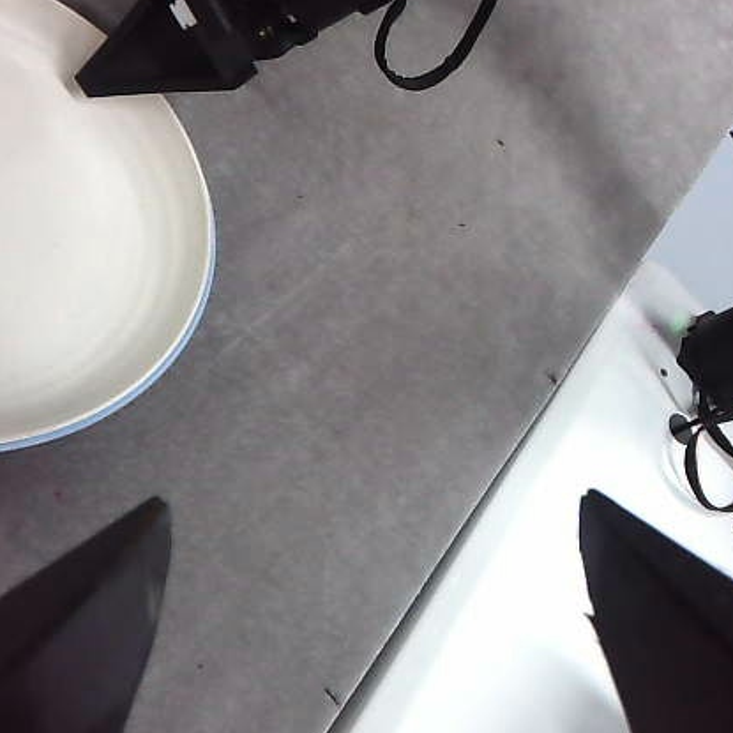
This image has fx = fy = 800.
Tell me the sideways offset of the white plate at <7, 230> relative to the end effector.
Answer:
151 mm left
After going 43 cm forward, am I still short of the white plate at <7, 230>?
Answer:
No
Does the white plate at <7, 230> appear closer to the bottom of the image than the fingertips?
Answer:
No
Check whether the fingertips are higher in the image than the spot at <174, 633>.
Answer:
Yes
